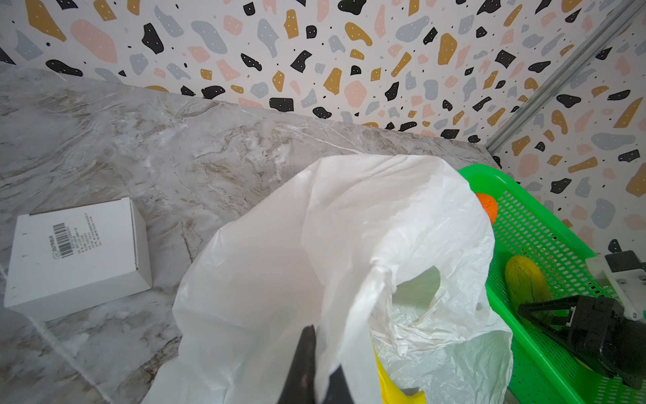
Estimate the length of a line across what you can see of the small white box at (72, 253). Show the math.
Physical size ≈ 9.9 cm
Opposite edges: (65, 209), (82, 309)
Size in the image = √((82 - 65)² + (309 - 209)²) = 101 px
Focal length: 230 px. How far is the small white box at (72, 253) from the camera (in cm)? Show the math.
Distance from the camera = focal length × physical size / size in the image = 230 × 9.9 / 101 = 22.5 cm
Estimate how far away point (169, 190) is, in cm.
34.0
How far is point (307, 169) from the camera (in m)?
0.176
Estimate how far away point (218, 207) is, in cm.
34.5
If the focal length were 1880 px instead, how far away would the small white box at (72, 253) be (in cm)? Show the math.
Distance from the camera = focal length × physical size / size in the image = 1880 × 9.9 / 101 = 184.3 cm
